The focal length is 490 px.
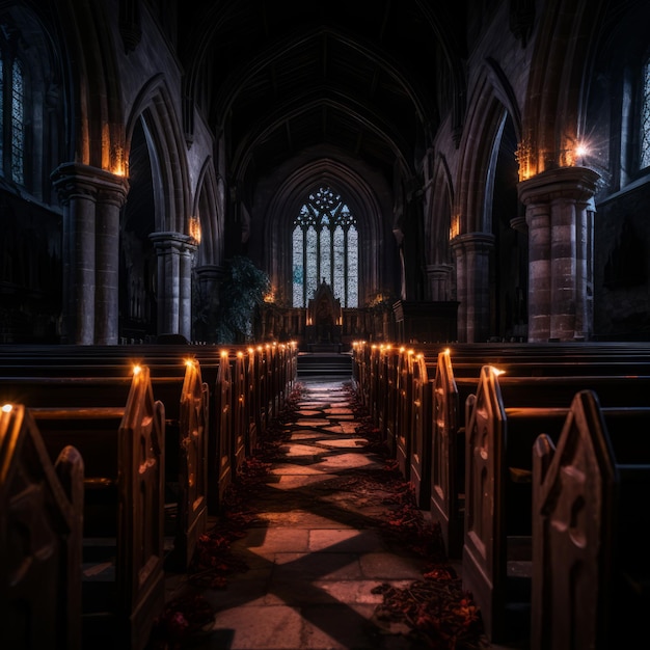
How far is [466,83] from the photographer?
514 inches

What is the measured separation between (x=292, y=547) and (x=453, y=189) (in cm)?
1336

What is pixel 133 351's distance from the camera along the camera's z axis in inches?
203

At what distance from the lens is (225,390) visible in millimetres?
3408

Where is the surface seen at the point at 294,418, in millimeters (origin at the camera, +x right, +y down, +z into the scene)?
(-431, 1322, 6852)

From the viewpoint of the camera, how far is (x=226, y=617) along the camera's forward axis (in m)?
1.95

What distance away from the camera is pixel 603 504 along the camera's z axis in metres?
1.11

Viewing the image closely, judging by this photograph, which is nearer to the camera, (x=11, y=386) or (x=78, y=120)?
(x=11, y=386)

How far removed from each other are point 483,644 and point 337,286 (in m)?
24.1

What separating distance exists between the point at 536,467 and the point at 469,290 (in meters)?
12.3

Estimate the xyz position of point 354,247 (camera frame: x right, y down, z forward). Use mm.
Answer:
(1571, -4106, 25844)

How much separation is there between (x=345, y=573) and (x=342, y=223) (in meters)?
24.4

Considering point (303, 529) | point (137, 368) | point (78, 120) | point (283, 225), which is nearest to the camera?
point (137, 368)

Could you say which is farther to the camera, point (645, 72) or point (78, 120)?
point (645, 72)

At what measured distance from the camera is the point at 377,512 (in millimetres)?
3199

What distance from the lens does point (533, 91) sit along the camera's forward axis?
8.79 m

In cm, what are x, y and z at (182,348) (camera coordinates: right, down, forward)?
(-192, 31, 655)

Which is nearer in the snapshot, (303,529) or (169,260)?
(303,529)

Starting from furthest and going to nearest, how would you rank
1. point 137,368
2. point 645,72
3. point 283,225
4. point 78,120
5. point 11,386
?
point 283,225 → point 645,72 → point 78,120 → point 11,386 → point 137,368

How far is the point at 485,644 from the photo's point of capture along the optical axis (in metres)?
1.77

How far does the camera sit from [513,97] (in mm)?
9922

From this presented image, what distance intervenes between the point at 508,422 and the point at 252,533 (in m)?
1.68

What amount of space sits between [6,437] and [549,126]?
9.71 metres
